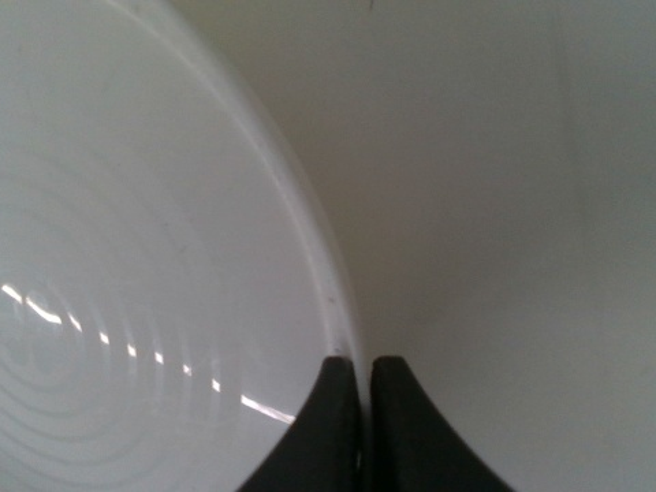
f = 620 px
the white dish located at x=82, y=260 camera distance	13.8 cm.
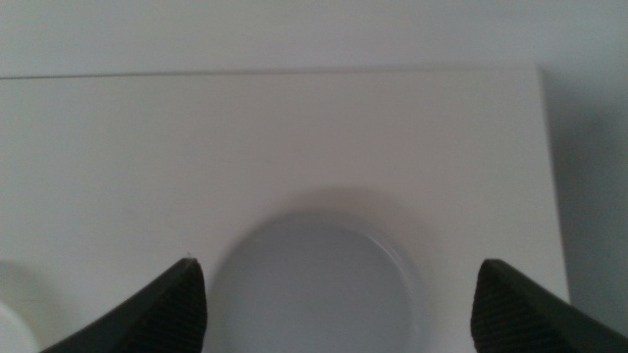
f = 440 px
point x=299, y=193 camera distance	40.3 cm.
